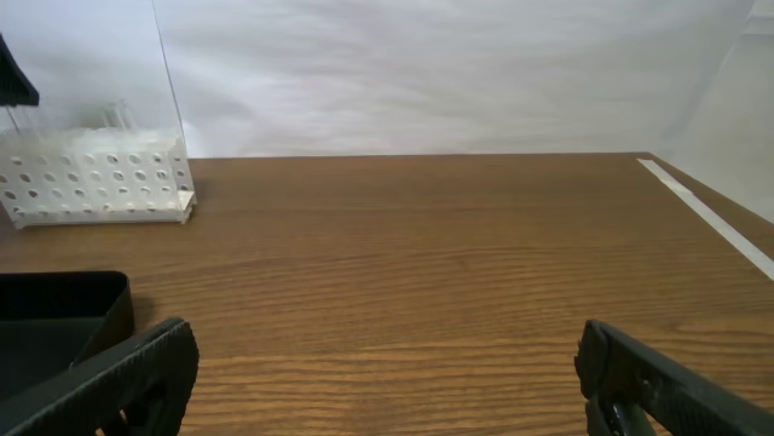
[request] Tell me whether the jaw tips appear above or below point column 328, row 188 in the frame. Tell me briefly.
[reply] The jaw tips appear below point column 328, row 188 in the frame.
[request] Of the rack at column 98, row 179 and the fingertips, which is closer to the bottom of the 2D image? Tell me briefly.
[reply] The fingertips are nearer the bottom of the 2D image than the rack at column 98, row 179.
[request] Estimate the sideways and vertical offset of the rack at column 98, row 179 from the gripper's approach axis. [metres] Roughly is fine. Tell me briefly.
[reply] Go 0.31m to the left and 0.08m down.
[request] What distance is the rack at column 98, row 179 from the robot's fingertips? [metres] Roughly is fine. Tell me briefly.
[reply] Approximately 0.45m.
